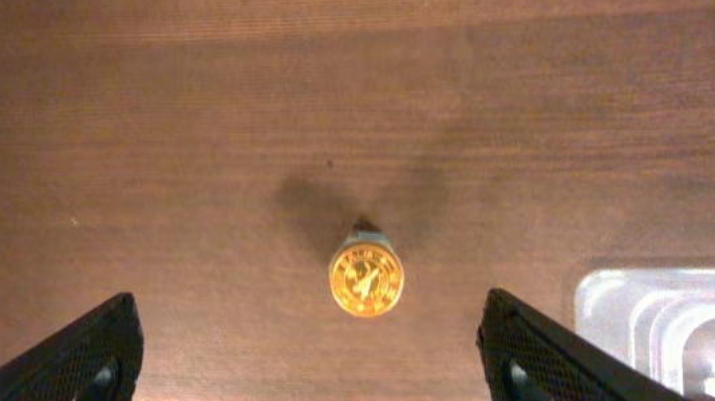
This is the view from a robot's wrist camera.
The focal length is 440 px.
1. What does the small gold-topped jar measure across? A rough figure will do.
about 4 centimeters
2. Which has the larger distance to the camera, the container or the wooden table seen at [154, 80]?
the wooden table
